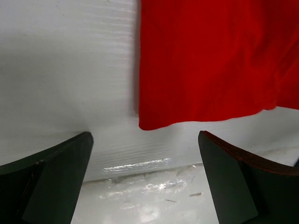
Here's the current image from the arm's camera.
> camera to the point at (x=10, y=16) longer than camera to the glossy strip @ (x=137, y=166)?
Nope
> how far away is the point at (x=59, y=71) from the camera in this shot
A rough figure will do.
Approximately 12 cm
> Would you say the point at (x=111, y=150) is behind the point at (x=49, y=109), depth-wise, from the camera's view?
Yep
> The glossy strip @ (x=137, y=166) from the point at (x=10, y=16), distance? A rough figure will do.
Approximately 15 cm
